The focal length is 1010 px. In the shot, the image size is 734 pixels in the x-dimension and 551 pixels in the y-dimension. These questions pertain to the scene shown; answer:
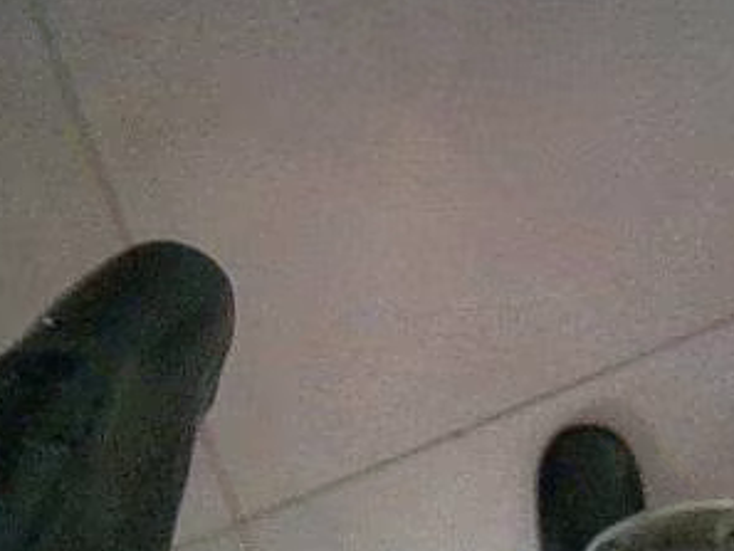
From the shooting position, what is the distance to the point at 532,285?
2.073ft

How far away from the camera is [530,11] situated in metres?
0.635

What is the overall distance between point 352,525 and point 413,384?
0.329 ft

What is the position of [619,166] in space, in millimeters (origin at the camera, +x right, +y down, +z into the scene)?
(161, -70, 624)

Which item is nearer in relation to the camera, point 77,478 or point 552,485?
point 77,478

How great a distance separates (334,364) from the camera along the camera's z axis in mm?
655

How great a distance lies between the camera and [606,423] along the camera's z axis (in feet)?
2.047

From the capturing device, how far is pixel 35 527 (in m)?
0.065

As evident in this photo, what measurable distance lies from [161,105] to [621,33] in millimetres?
309

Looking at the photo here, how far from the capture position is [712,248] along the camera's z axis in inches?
24.18

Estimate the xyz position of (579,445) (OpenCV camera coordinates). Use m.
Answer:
(0.134, 0.106, 0.619)

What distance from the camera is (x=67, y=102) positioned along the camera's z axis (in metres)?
0.702

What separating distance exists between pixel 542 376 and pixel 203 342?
551 mm

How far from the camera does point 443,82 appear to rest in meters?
0.645

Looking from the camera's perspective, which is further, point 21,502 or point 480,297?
point 480,297

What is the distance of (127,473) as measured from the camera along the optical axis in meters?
0.077

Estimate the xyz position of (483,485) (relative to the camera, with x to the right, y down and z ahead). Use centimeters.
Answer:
(7.5, 13.4, 63.8)

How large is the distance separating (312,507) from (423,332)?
13.6 centimetres

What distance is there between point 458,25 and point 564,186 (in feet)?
0.412

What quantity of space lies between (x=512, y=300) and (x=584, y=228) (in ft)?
0.212
